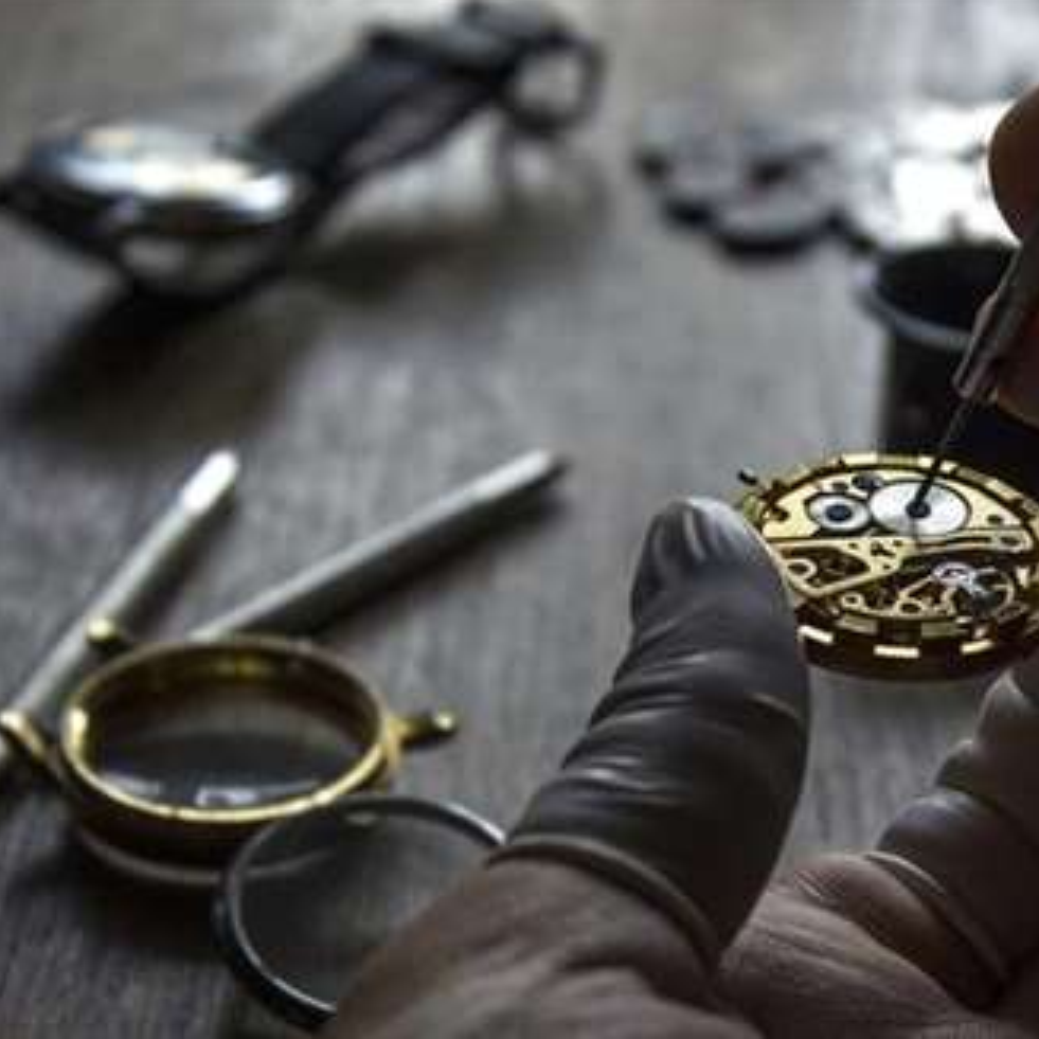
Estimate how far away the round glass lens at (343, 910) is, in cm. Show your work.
Edges: (461, 805), (263, 1008)
True span: about 2.7 cm
Span in pixels = sqrt((461 - 263)^2 + (1008 - 805)^2) = 284 px
Focal length: about 2710 px
Distance from the camera = focal length * true span / span in pixels = 2710 * 2.7 / 284 = 25.8 cm
